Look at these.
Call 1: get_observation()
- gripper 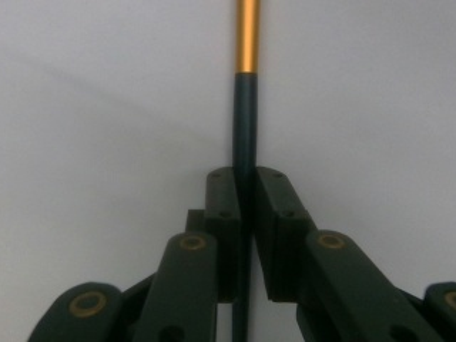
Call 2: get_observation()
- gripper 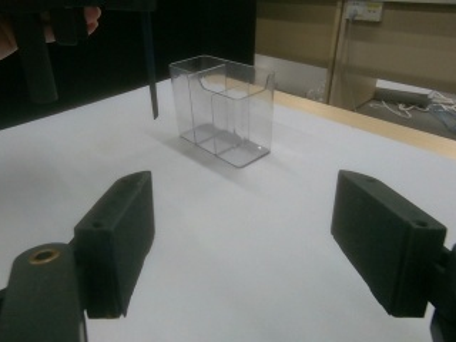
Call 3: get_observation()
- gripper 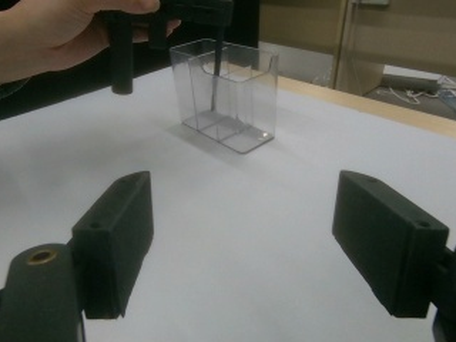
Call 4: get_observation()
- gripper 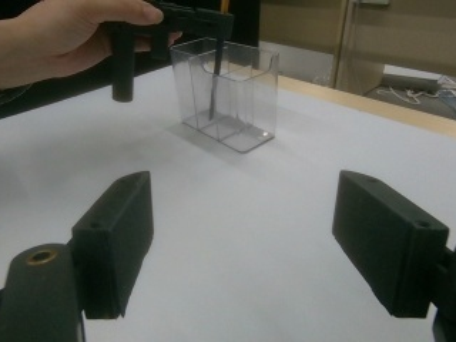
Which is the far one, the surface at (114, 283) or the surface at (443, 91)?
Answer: the surface at (443, 91)
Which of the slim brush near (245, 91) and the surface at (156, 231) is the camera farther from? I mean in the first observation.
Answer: the surface at (156, 231)
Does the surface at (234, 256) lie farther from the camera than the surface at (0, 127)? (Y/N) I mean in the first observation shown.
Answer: N
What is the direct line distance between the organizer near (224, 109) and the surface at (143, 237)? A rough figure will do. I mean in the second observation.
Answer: 0.26 m
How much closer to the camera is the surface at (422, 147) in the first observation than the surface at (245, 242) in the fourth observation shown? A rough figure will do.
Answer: 0.14 m
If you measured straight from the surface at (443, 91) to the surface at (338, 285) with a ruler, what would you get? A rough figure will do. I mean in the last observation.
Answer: 2.33 m
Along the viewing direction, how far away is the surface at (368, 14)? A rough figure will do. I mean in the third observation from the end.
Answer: 1.46 m
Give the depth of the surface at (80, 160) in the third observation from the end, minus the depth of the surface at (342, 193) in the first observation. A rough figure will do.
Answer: 0.28 m
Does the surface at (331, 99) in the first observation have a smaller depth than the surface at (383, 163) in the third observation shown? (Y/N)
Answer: Y
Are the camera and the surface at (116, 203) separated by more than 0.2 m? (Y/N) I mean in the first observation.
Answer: N
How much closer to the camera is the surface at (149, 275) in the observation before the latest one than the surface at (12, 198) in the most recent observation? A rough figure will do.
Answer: 0.08 m
